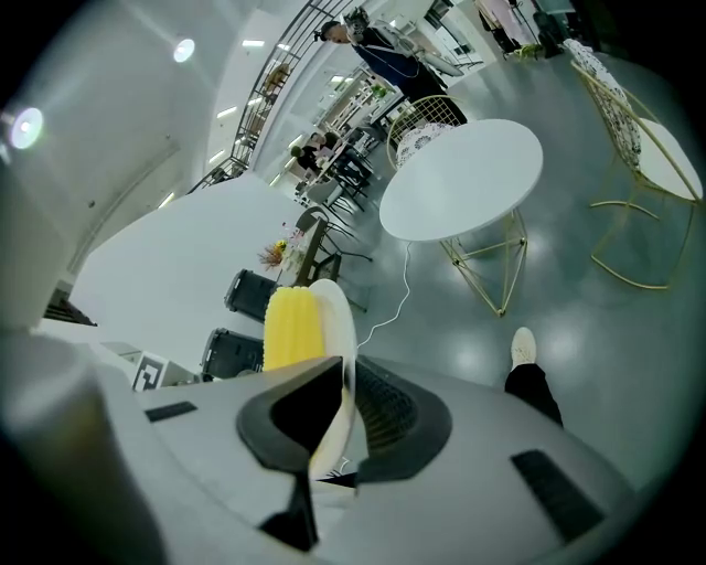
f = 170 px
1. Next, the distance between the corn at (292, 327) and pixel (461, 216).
358 mm.
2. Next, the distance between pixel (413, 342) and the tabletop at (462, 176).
866 mm.
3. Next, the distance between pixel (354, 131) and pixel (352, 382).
5189 mm.
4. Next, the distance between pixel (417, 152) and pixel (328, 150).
2680 mm.
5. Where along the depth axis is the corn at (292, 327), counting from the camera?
126 mm.
